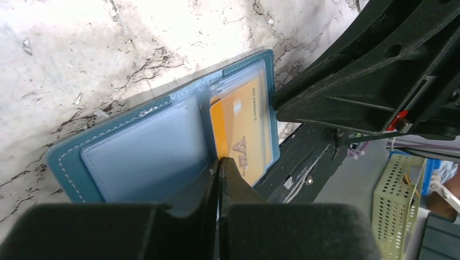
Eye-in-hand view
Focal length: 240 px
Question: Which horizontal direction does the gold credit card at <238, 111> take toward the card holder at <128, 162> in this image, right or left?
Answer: left

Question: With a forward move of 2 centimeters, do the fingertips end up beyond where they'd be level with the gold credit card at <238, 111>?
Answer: No

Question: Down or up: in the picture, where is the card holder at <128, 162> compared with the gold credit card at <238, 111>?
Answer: down

